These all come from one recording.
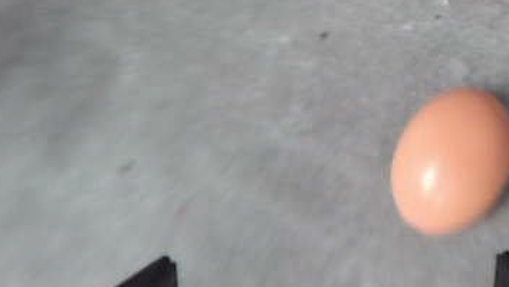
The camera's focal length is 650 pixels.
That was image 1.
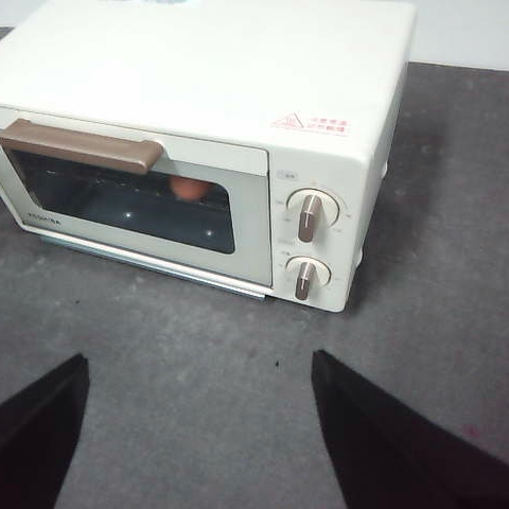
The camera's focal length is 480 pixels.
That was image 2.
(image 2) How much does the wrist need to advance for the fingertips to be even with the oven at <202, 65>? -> 30.5 cm.
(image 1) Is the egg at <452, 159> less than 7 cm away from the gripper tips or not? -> No.
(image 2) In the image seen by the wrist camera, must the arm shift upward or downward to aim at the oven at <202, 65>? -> Up.
